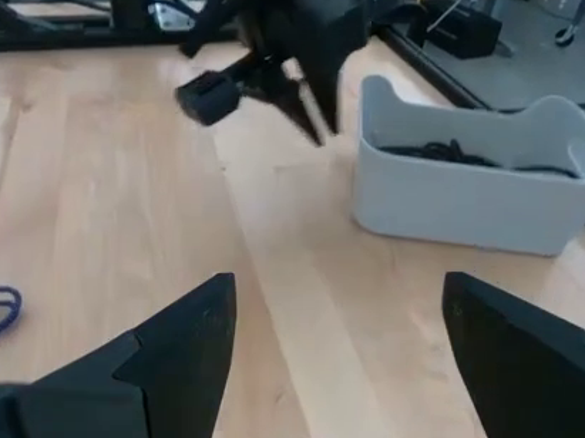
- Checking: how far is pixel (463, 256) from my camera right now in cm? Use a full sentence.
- Pixel (463, 256) lies at roughly 35.8 centimeters from the camera.
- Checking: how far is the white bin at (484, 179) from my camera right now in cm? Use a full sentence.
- The white bin at (484, 179) lies at roughly 30.9 centimeters from the camera.
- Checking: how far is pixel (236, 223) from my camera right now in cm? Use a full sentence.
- Pixel (236, 223) lies at roughly 36.9 centimeters from the camera.
